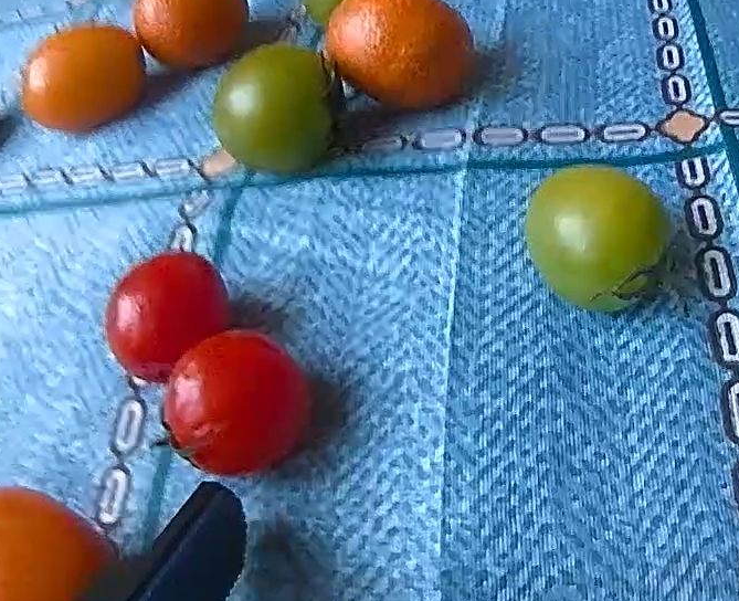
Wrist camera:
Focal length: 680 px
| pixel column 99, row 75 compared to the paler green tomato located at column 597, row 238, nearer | paler green tomato located at column 597, row 238 |
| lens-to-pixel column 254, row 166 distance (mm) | 169 |
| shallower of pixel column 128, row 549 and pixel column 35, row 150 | pixel column 128, row 549 |
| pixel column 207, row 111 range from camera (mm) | 203 |
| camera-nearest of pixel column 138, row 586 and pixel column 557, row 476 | pixel column 138, row 586 |
